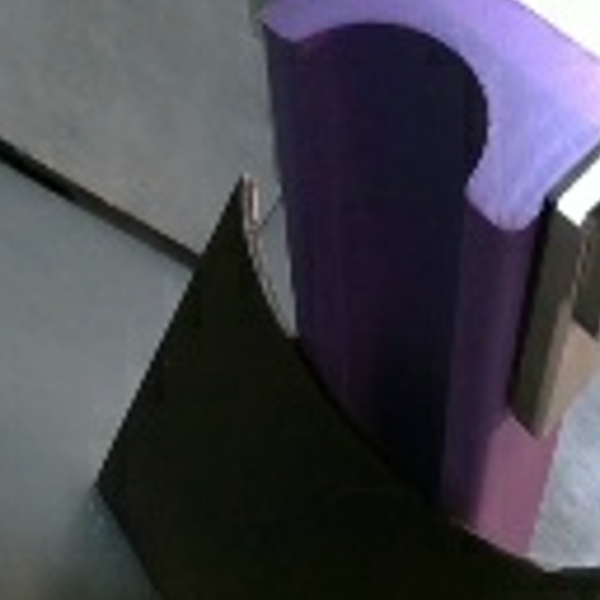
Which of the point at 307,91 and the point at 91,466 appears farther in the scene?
the point at 91,466

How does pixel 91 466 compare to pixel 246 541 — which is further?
pixel 91 466

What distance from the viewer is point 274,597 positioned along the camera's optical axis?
6.48 inches

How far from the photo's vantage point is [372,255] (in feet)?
0.554

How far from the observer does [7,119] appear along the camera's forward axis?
1.250 feet

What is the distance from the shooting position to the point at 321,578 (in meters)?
0.158

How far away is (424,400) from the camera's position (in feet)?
0.614

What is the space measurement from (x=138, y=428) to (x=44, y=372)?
2.09 inches

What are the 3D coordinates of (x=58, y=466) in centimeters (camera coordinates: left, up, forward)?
(6.4, -3.4, 20.1)

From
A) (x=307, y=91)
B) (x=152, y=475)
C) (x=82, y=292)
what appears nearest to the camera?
(x=307, y=91)

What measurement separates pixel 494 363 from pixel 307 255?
52 mm

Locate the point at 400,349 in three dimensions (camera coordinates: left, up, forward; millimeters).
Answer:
(-25, -9, 182)

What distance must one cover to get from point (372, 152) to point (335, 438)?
0.047 metres

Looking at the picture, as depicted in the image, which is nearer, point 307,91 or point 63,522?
point 307,91

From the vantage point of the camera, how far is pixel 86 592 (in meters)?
0.166

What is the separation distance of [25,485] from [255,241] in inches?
2.84

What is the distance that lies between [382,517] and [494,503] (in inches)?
0.95

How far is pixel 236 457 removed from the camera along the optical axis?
0.179 meters

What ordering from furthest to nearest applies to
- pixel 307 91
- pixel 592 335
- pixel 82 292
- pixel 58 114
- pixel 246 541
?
pixel 58 114
pixel 82 292
pixel 246 541
pixel 307 91
pixel 592 335

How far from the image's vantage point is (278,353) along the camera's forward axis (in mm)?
178

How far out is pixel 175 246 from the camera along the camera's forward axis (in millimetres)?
467

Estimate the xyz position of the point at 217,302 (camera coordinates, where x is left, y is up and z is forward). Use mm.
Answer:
(21, -1, 193)

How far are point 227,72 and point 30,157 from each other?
0.563 ft
